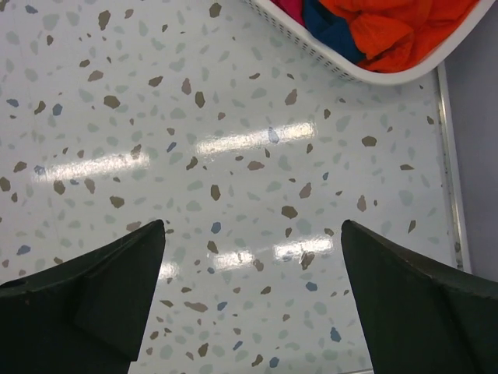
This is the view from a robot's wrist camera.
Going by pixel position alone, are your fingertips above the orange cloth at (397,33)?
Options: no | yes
no
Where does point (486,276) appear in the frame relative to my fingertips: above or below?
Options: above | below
below
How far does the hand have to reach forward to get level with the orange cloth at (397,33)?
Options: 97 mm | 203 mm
203 mm
